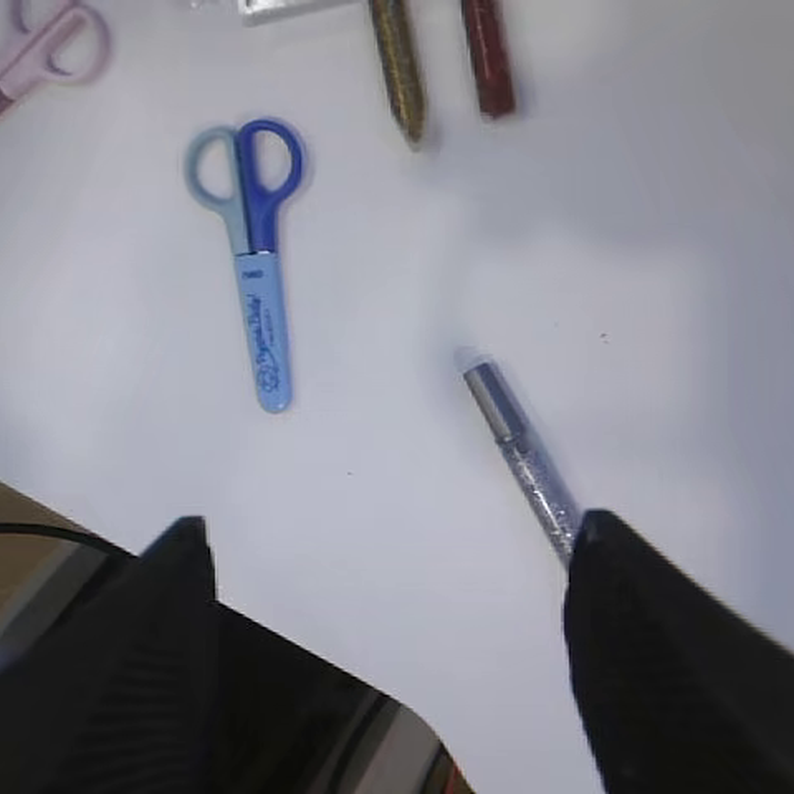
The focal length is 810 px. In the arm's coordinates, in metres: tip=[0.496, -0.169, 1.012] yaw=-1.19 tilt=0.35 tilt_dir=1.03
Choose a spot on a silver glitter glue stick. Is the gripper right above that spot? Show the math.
Silver glitter glue stick: at (550, 500)
Going straight down, the gripper lands at: (492, 352)
Gap right in the image: about 0.025 m
Gap up in the image: about -0.056 m
Image right, in the arm's axes = (cos(yaw), sin(yaw)) = (cos(-1.19), sin(-1.19)) = (0.372, -0.928)
Image up, in the arm's axes = (-sin(yaw), cos(yaw)) = (0.928, 0.372)
Move = gap right * image right + gap up * image up = 0.025 * (0.372, -0.928) + (-0.056) * (0.928, 0.372) = (-0.043, -0.044) m
Goal = tip + move = (0.496, -0.169) + (-0.043, -0.044) = (0.453, -0.213) m
Length of the move = sqrt((-0.043)^2 + (-0.044)^2) = 0.062 m
Lined up (within 0.02 m)? 0.062 >= 0.02, so no
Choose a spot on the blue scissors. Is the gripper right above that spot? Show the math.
Blue scissors: at (248, 210)
Going straight down, the gripper lands at: (492, 352)
Gap right in the image: about -0.103 m
Gap up in the image: about 0.058 m
Image right, in the arm's axes = (cos(yaw), sin(yaw)) = (cos(-1.19), sin(-1.19)) = (0.372, -0.928)
Image up, in the arm's axes = (-sin(yaw), cos(yaw)) = (0.928, 0.372)
Move = gap right * image right + gap up * image up = -0.103 * (0.372, -0.928) + 0.058 * (0.928, 0.372) = (0.016, 0.117) m
Goal = tip + move = (0.496, -0.169) + (0.016, 0.117) = (0.512, -0.052) m
Length of the move = sqrt(0.016^2 + 0.117^2) = 0.118 m
Lined up (within 0.02 m)? 0.118 >= 0.02, so no
